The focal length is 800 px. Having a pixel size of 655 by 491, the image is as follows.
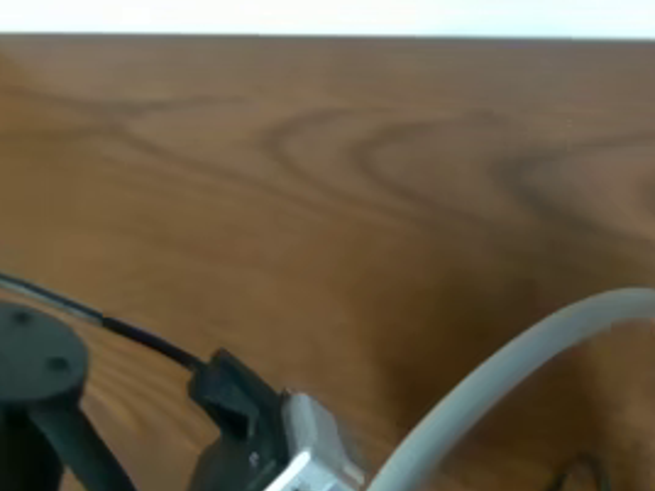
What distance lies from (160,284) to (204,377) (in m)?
0.37

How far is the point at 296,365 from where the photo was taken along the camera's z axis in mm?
549

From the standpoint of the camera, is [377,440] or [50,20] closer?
[377,440]

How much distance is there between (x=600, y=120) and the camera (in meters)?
0.53

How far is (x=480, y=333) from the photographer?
1.641 ft

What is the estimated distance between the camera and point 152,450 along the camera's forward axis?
571 mm

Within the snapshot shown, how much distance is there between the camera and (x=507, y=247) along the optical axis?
0.52m

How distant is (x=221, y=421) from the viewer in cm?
28.1

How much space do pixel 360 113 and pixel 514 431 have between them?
0.894ft

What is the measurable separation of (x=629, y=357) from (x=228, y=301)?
28.3 cm

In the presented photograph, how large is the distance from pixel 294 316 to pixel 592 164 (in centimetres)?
22.0

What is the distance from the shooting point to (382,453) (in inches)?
19.43

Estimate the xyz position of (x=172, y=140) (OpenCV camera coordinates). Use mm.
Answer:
(-140, -94, 704)

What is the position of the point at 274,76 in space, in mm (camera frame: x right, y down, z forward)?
(-46, -143, 680)

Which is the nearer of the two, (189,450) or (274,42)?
(189,450)

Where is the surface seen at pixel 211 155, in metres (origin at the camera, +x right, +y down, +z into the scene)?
(-0.100, -0.077, 0.675)

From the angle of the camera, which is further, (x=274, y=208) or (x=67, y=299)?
(x=67, y=299)

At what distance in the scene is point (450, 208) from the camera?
0.55 m

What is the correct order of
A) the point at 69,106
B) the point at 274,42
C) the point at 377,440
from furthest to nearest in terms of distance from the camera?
the point at 69,106 > the point at 274,42 > the point at 377,440

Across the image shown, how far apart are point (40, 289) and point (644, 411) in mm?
480

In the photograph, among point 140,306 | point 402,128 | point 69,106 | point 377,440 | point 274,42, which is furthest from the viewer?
point 69,106

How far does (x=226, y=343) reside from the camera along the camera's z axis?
1.913 ft

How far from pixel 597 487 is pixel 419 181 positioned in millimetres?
236
